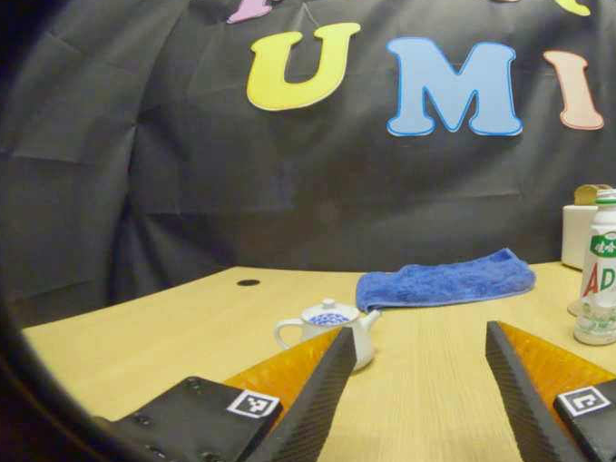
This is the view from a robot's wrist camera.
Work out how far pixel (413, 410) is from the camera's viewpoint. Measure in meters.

0.209m

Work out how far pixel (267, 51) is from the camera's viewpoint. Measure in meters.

0.759m

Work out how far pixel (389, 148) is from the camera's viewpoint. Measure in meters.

0.679m

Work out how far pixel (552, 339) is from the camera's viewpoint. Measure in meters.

0.245m

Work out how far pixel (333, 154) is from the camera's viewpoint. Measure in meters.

0.733m

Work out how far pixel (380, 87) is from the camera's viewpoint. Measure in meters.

0.662m

